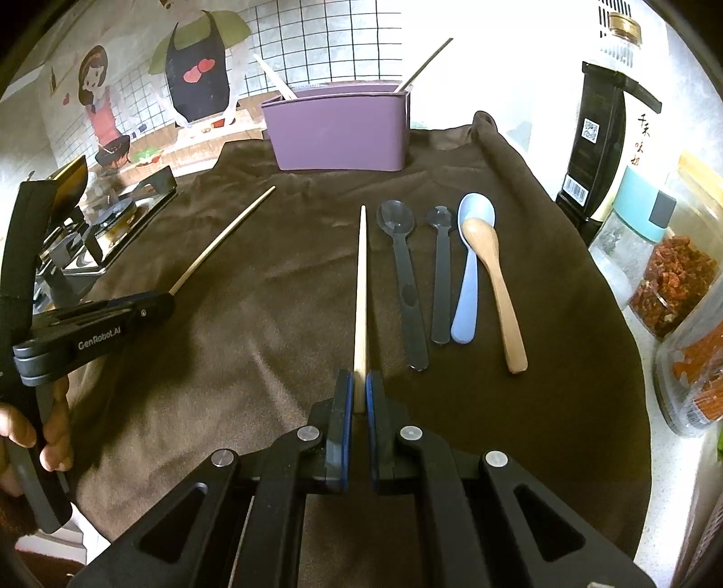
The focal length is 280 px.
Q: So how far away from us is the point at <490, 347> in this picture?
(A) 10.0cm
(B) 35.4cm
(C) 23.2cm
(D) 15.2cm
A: (D) 15.2cm
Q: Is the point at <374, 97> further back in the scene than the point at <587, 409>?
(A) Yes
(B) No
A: (A) Yes
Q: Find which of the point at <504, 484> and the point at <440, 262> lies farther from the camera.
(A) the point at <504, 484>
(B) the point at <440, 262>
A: (B) the point at <440, 262>
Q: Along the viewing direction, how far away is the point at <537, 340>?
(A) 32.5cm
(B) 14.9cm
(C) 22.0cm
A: (B) 14.9cm
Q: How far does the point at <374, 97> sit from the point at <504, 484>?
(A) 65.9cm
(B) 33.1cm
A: (B) 33.1cm
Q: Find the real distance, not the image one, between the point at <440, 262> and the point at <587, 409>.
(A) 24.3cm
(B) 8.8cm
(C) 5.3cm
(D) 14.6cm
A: (D) 14.6cm
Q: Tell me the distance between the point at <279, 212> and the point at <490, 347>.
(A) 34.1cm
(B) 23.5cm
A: (B) 23.5cm
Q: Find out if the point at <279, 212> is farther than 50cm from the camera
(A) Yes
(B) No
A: (B) No
